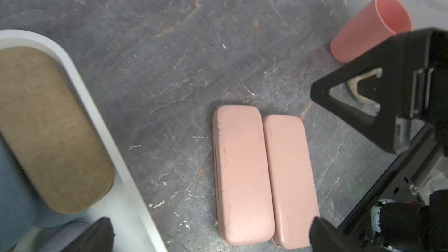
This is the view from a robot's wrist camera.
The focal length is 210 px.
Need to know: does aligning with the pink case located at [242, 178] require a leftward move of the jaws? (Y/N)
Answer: N.
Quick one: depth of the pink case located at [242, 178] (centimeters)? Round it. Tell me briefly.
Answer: It's 26cm away.
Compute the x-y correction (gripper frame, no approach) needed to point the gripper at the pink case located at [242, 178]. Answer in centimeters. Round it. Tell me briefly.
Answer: It's 4cm right and 10cm down in the gripper's frame.
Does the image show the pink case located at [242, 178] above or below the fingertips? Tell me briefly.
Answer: The pink case located at [242, 178] appears above the fingertips in the image.
